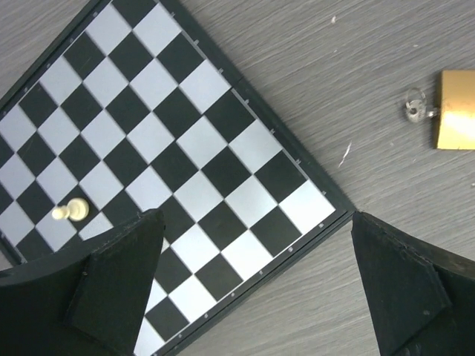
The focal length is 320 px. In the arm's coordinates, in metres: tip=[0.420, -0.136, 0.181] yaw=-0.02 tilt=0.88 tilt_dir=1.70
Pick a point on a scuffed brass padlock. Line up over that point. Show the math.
Scuffed brass padlock: pixel (473, 89)
Spot straight below the gripper: (285, 198)
Error right in the picture ≈ 0.155 m
Error up in the picture ≈ 0.092 m
Picture right, in the arm's axes = (cos(yaw), sin(yaw)) = (cos(-0.02), sin(-0.02)) = (1.000, -0.020)
Picture up, in the arm's axes = (-sin(yaw), cos(yaw)) = (0.020, 1.000)
Move = error right · picture right + error up · picture up = 0.155 · (1.000, -0.020) + 0.092 · (0.020, 1.000) = (0.157, 0.089) m
Target = tip + move = (0.420, -0.136) + (0.157, 0.089) = (0.577, -0.047) m
Length of the move = √(0.157² + 0.089²) = 0.180 m
Lined up already (within 0.02 m)? 0.180 ≥ 0.02, so no
